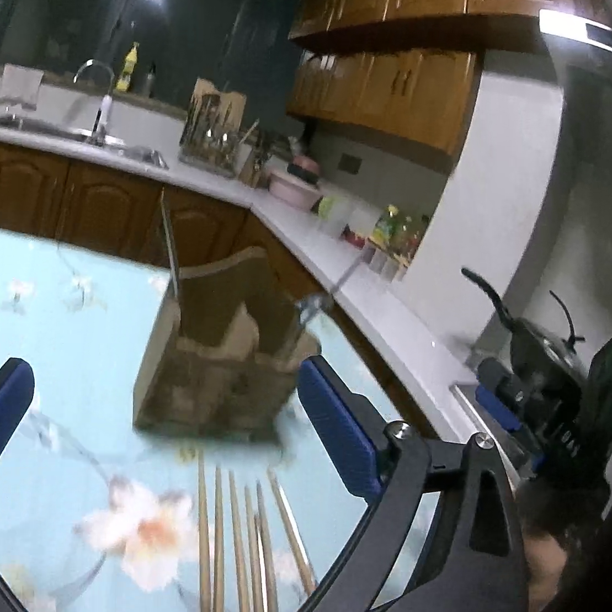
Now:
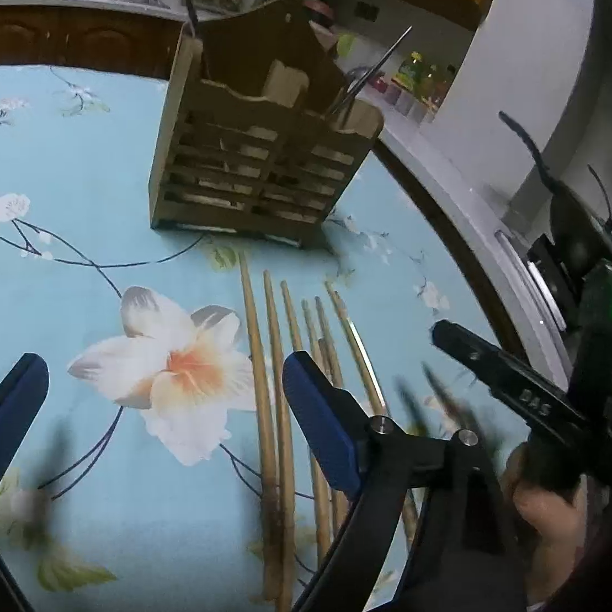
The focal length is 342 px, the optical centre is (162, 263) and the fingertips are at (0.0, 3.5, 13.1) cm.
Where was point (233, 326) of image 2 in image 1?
[188, 504]
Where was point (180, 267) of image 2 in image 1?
[152, 461]
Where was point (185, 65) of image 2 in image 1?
[168, 326]
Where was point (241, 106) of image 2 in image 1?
[205, 362]
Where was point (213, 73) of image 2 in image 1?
[188, 329]
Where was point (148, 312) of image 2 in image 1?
[126, 493]
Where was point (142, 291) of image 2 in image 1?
[123, 478]
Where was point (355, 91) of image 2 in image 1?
[305, 321]
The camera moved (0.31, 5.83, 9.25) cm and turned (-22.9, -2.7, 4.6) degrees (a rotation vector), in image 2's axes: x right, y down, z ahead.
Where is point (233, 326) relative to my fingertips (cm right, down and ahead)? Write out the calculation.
In image 1: (188, 504)
Lens distortion: too large to triangulate
Estimated depth ≈ 21.1 cm
Right of the camera ≈ 4.5 cm
Down from the camera ≈ 4.0 cm
From the fingertips = (right, down, depth) - fingertips = (4.5, 4.0, 21.1) - (0.0, 3.5, 13.1) = (4.5, 0.5, 8.0) cm
Between the fingers? no
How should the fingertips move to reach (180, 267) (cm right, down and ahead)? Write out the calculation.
In image 1: (152, 461)
Lens distortion: too large to triangulate
Estimated depth ≈ 23.4 cm
Right of the camera = (x - centre x) · depth / focal length = (180 - 162) · 23.4 / 342 = 1.2 cm
Down from the camera = (y - centre y) · depth / focal length = (267 - 263) · 23.4 / 342 = 0.3 cm
From the fingertips = (right, down, depth) - fingertips = (1.2, 0.3, 23.4) - (0.0, 3.5, 13.1) = (1.2, -3.2, 10.3) cm
Between the fingers? no
